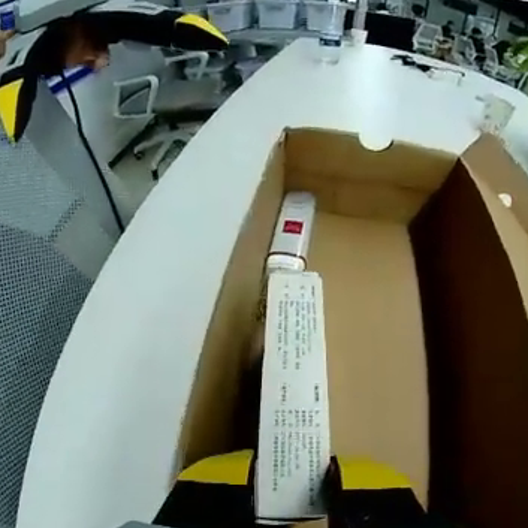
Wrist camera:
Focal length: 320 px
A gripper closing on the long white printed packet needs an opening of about 2.5 centimeters.
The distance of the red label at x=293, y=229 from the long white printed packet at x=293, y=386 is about 14.9 centimeters.
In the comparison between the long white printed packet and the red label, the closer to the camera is the long white printed packet.
